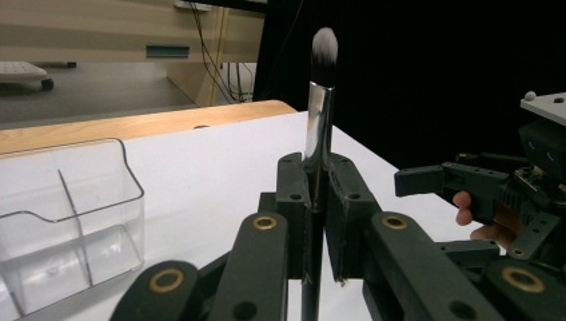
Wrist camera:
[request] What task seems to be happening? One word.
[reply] Grasping
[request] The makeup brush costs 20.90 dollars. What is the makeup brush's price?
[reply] 20.90 dollars
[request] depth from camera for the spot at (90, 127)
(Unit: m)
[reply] The camera is 0.43 meters from the spot at (90, 127).
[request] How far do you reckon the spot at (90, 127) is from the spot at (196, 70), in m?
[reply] It comes to 1.45 meters.
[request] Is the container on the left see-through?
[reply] Yes, it's clear.
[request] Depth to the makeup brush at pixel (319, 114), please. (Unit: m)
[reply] Around 0.09 meters.
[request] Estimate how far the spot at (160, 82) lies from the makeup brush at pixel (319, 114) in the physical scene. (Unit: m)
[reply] Somewhere around 2.13 meters.
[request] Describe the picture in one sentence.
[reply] A black gripper holds a makeup brush upright over a white table, with a clear divided container on the left and another black gripper and a person's fingers on the right.
